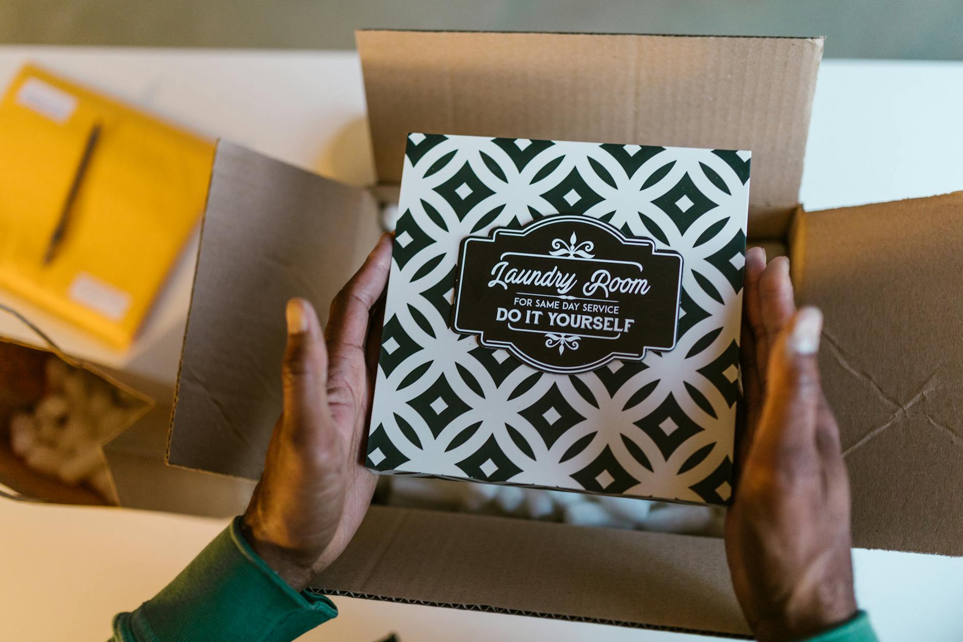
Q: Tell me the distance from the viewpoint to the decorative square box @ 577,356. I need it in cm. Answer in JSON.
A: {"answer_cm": 43.4}
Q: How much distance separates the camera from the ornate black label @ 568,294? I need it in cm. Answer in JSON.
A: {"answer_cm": 43.7}
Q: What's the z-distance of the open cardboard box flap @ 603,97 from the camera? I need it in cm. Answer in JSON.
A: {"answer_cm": 51.9}
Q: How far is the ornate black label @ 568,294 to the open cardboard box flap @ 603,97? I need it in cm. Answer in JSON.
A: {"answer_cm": 16.0}
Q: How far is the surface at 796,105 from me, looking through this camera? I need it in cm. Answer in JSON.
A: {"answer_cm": 49.5}
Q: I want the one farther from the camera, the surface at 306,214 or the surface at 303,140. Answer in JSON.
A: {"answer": "surface at 303,140"}
